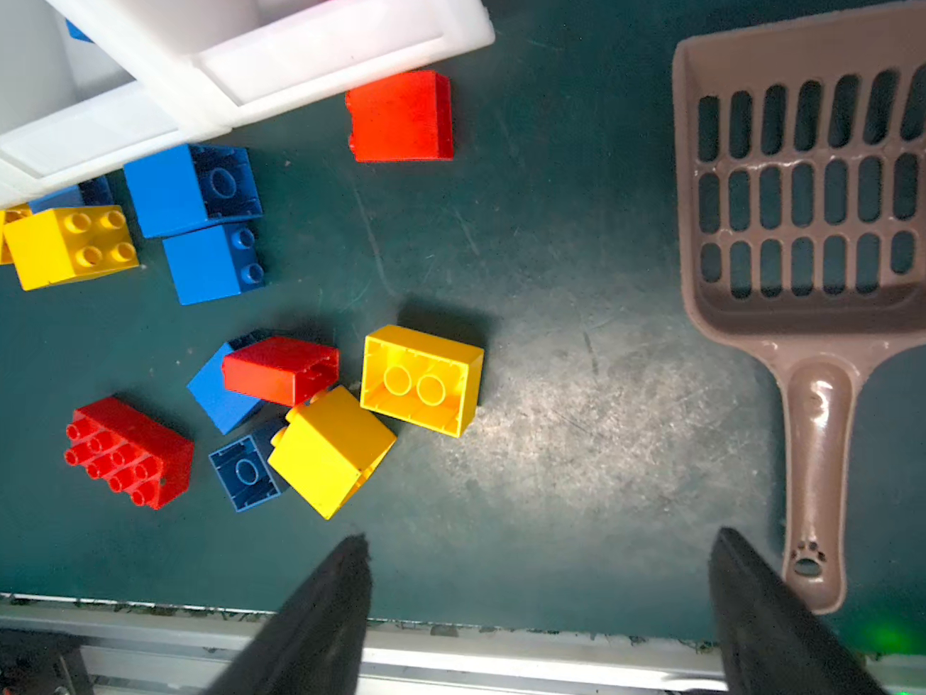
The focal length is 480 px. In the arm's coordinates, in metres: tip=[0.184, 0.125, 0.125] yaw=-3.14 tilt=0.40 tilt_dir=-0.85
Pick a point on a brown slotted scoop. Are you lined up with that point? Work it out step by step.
Brown slotted scoop: at (824, 189)
Going straight down, the gripper lands at: (595, 365)
Error right in the picture: about 0.081 m
Error up in the picture: about 0.070 m
Picture right, in the arm's axes = (cos(yaw), sin(yaw)) = (cos(-3.14), sin(-3.14)) = (-1.000, -0.002)
Picture up, in the arm's axes = (-sin(yaw), cos(yaw)) = (0.002, -1.000)
Move = error right * picture right + error up * picture up = 0.081 * (-1.000, -0.002) + 0.070 * (0.002, -1.000) = (-0.081, -0.070) m
Goal = tip + move = (0.184, 0.125) + (-0.081, -0.070) = (0.103, 0.055) m
Length of the move = sqrt((-0.081)^2 + (-0.070)^2) = 0.107 m
Lined up (within 0.02 m)? 0.107 >= 0.02, so no
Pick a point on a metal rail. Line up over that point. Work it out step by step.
Metal rail: at (509, 669)
Going straight down, the gripper lands at: (595, 365)
Error right in the picture: about -0.039 m
Error up in the picture: about -0.153 m
Picture right, in the arm's axes = (cos(yaw), sin(yaw)) = (cos(-3.14), sin(-3.14)) = (-1.000, -0.002)
Picture up, in the arm's axes = (-sin(yaw), cos(yaw)) = (0.002, -1.000)
Move = error right * picture right + error up * picture up = -0.039 * (-1.000, -0.002) + (-0.153) * (0.002, -1.000) = (0.039, 0.153) m
Goal = tip + move = (0.184, 0.125) + (0.039, 0.153) = (0.223, 0.278) m
Length of the move = sqrt(0.039^2 + 0.153^2) = 0.158 m
Lined up before the move (within 0.02 m)? 0.158 >= 0.02, so no
